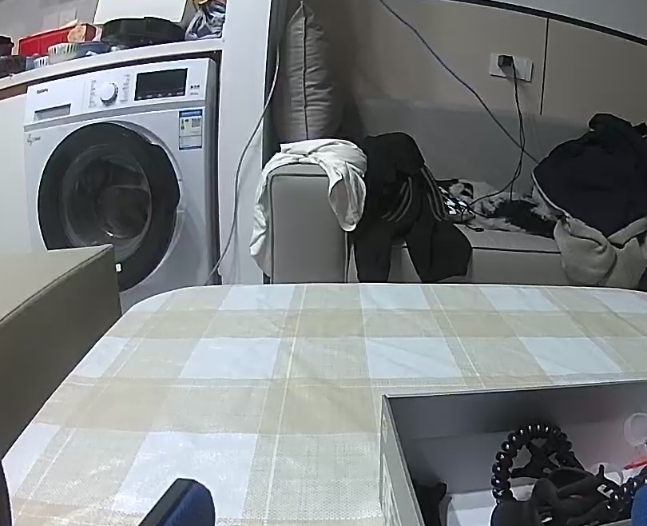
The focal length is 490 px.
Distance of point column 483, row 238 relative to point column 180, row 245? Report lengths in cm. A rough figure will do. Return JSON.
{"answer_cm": 82}
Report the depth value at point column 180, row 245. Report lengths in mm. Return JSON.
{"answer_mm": 1338}
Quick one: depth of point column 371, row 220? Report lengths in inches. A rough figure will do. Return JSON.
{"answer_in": 47}
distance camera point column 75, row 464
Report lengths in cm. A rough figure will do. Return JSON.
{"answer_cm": 26}
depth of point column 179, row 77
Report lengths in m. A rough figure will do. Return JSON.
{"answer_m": 1.24}
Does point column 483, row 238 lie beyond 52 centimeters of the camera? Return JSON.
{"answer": true}
